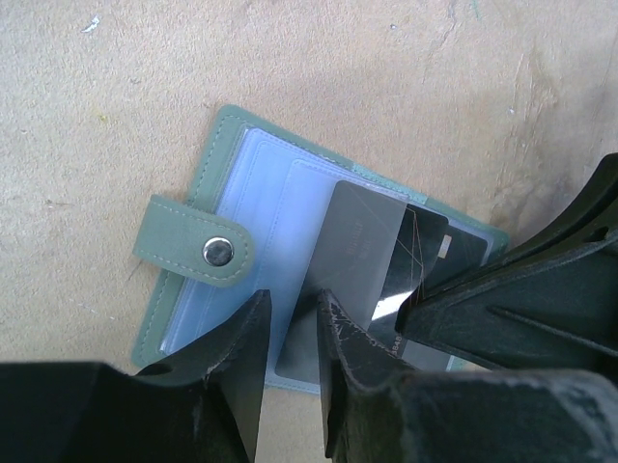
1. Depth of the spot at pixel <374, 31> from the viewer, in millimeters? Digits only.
160
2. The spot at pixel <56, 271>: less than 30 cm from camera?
yes
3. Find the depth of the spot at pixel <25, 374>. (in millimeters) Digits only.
32
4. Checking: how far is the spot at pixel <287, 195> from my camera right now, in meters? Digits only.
0.15
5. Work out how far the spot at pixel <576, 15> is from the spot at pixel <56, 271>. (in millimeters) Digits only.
277
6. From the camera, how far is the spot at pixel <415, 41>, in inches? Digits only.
7
